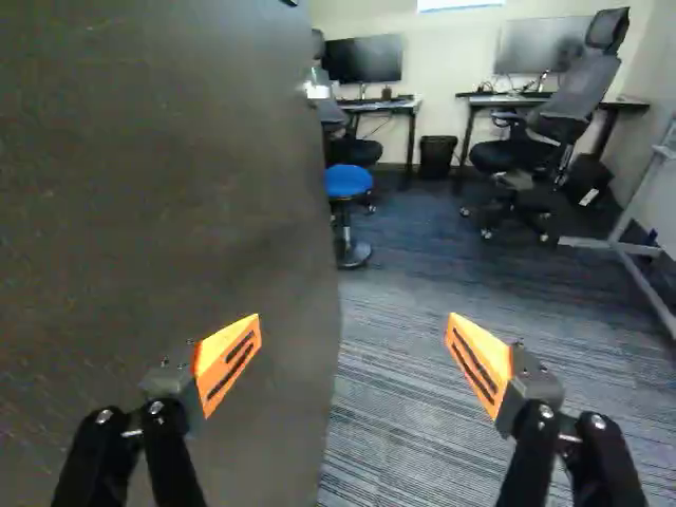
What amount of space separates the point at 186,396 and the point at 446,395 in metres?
1.090

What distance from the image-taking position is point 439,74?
2367mm

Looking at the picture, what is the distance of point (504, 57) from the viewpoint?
6.795 feet

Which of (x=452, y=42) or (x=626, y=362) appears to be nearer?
(x=626, y=362)

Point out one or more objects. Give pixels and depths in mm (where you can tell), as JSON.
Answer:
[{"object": "office chair", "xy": [566, 101], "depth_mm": 1452}, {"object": "stool", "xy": [349, 182], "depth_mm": 1348}, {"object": "door", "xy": [158, 212]}, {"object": "wastebasket", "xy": [437, 156], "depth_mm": 2626}]

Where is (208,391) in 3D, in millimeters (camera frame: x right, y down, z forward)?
(-71, 65, 128)

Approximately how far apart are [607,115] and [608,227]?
108.8 centimetres

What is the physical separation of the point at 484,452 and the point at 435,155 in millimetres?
2554

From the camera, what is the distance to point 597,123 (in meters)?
2.147

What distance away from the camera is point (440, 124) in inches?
102.75

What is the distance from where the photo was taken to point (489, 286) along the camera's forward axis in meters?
1.431

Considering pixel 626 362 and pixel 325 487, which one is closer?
pixel 325 487

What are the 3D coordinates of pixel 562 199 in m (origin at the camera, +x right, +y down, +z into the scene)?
(1.938, -0.582, 2.235)

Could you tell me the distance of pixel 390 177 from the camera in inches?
115.85

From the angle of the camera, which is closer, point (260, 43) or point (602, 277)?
point (260, 43)

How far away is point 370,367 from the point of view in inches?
43.33

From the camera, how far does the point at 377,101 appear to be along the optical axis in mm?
2498

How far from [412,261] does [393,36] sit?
2099 millimetres
